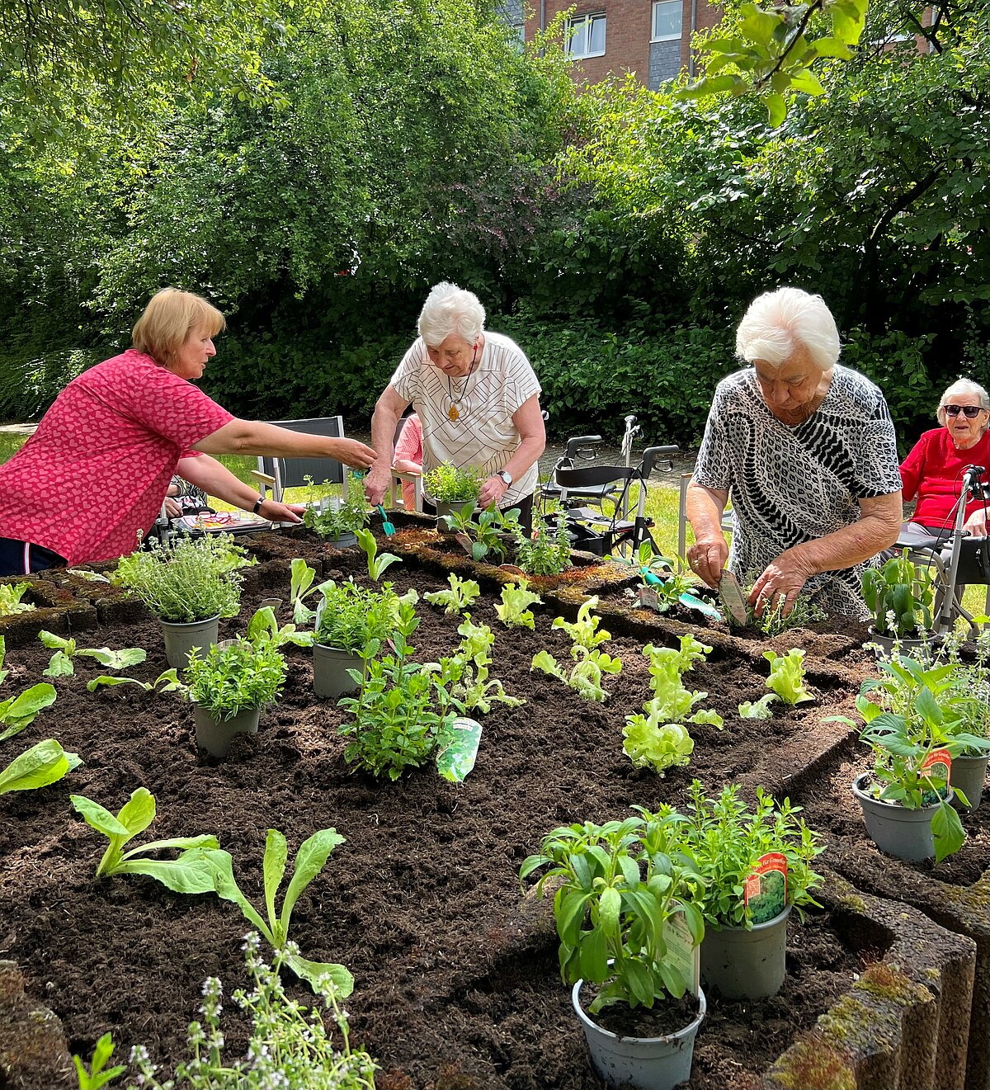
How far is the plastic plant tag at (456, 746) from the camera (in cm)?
203.3
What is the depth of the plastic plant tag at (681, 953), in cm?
119.6
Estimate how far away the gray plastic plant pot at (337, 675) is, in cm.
237.1
